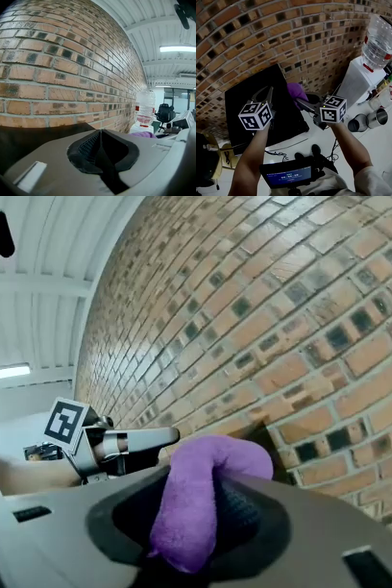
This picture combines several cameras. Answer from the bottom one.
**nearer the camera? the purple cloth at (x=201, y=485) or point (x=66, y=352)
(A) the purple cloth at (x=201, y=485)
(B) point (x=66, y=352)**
A

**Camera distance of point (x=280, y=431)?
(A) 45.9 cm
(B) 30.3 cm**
B

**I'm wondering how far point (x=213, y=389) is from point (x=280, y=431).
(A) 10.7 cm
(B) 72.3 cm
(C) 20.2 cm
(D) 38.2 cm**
C

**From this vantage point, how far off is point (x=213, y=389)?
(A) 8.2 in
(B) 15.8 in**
B

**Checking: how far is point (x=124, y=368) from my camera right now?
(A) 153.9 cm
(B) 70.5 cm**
B

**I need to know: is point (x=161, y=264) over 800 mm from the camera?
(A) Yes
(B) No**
B

